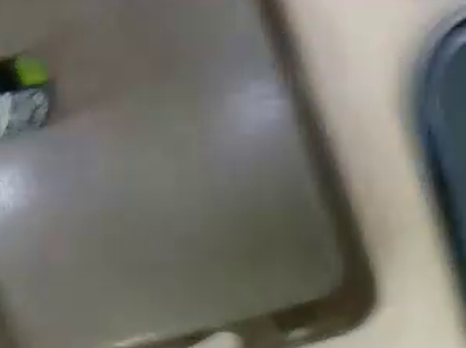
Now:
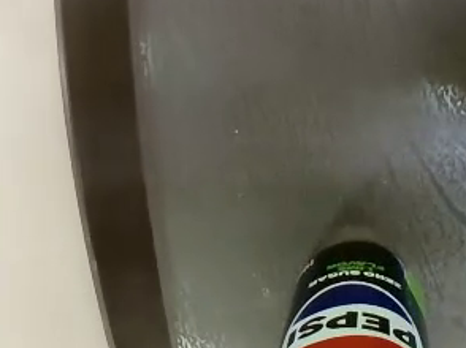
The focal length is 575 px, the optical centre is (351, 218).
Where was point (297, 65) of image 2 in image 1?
out of view
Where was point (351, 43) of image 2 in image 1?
out of view
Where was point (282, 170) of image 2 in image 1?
out of view
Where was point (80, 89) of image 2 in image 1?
out of view
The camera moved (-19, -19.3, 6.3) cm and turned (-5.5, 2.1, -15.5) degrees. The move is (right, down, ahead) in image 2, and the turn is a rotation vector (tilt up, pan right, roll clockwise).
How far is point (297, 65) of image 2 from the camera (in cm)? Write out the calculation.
Same point in image 1: out of view, so can't triangulate
Depth by eye ≈ 20.7 cm
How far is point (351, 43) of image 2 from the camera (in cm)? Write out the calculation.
Same point in image 1: out of view, so can't triangulate
Depth by eye ≈ 20.4 cm
